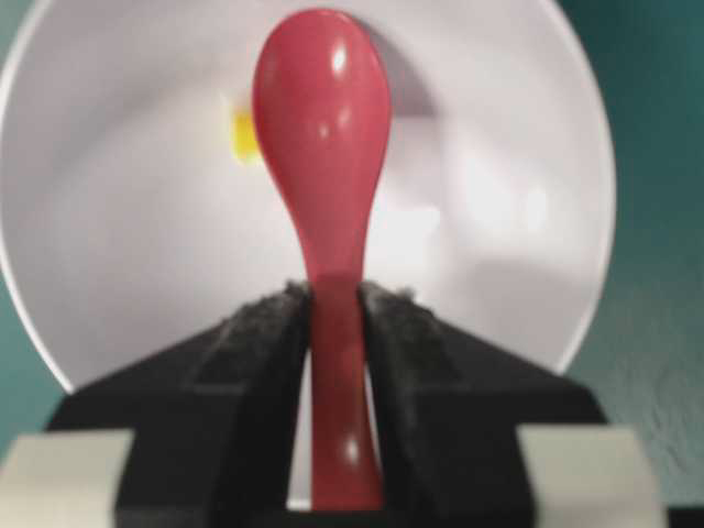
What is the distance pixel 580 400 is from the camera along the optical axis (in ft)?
0.278

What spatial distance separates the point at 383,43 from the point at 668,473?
182mm

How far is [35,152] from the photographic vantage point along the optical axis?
193mm

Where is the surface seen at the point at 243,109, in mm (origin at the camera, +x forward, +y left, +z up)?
(223, 32, 51)

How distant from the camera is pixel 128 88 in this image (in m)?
0.209

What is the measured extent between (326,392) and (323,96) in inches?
2.90

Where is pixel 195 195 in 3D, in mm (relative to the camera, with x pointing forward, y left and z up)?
(230, 49, 25)

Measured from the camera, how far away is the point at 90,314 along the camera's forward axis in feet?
0.668

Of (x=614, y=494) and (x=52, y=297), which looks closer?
(x=614, y=494)

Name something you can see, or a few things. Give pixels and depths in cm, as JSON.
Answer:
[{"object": "bowl", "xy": [133, 231], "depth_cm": 21.9}, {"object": "yellow hexagonal prism block", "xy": [243, 134], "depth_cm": 22.5}, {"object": "spoon", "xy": [321, 110], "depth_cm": 17.8}]

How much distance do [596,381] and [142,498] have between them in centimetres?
21.5

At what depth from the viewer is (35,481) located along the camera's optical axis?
0.233 ft

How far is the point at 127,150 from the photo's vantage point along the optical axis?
0.216m

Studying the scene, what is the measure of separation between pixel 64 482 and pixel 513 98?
0.554 feet

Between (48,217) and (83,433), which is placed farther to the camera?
(48,217)

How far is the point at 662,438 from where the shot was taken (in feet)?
0.839

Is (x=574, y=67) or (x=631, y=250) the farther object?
(x=631, y=250)

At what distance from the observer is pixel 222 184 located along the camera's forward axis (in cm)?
23.1
